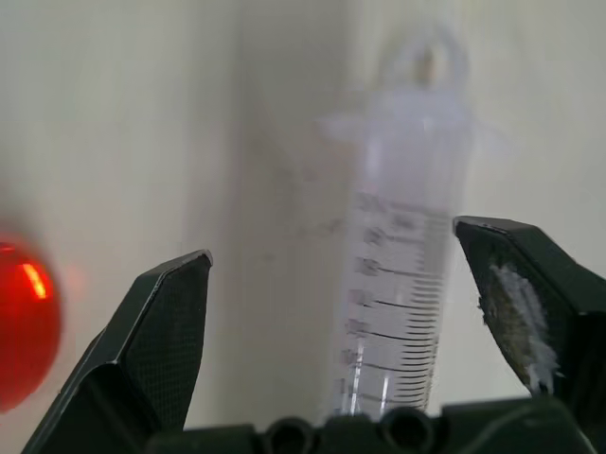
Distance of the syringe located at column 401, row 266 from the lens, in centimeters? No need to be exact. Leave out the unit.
12
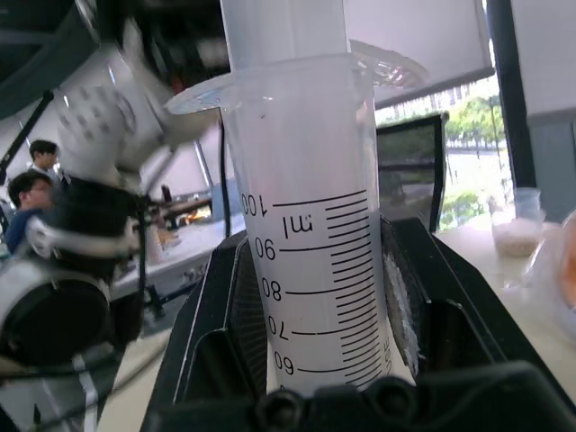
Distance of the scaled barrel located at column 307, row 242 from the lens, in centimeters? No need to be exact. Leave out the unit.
7
